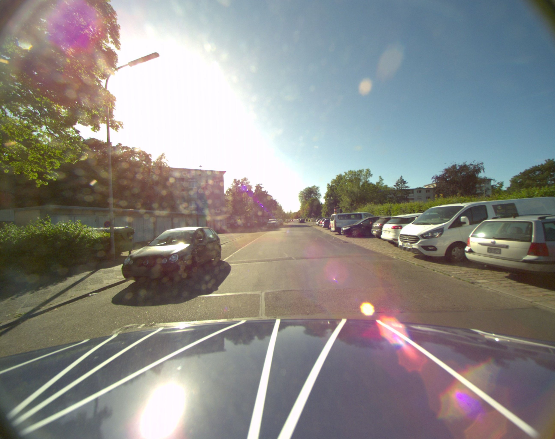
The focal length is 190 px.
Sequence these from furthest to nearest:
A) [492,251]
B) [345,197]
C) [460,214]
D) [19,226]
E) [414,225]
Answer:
[345,197] > [19,226] > [414,225] > [460,214] > [492,251]

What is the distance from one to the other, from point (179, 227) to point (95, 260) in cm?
1589

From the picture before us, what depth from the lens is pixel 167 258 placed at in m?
5.09

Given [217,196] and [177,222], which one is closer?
[177,222]

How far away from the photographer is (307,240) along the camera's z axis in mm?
14409

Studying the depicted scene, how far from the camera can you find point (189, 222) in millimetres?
24636

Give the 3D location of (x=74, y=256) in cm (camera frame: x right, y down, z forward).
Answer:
(-751, 128, 716)

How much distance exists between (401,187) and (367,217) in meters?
73.9

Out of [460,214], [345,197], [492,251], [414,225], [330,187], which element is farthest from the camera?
[330,187]

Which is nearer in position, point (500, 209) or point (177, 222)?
point (500, 209)

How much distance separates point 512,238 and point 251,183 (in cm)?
6170

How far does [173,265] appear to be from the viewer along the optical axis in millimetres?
4895

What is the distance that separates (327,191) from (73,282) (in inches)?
2898

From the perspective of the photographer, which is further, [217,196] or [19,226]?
[217,196]

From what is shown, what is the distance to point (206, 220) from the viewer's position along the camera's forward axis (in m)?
30.3

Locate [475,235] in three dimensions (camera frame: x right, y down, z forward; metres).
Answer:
(5.24, 0.37, 5.18)

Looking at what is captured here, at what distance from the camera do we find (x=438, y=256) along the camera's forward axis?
20.7ft

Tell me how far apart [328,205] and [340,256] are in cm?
6661

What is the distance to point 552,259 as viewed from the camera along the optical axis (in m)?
3.84

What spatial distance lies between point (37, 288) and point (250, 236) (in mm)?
15634

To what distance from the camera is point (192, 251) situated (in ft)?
19.1

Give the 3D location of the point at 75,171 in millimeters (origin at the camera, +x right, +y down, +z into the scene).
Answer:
(-22304, -5522, 21419)

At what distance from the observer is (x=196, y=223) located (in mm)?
27133
